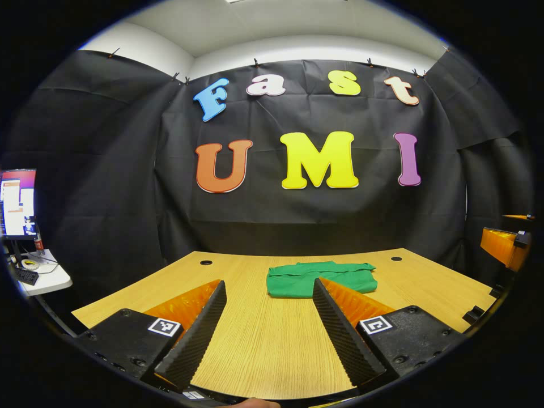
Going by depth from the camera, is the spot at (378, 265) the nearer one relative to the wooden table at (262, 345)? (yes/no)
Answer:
No.
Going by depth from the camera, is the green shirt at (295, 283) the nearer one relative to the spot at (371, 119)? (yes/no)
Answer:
Yes.
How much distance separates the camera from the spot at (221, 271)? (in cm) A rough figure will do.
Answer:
Depth: 61 cm.
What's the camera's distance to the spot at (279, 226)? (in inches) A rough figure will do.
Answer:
About 30 in.
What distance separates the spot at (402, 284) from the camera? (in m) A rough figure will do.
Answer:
0.41 m, roughly.
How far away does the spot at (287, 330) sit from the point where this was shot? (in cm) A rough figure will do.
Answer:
I'd say 29 cm.
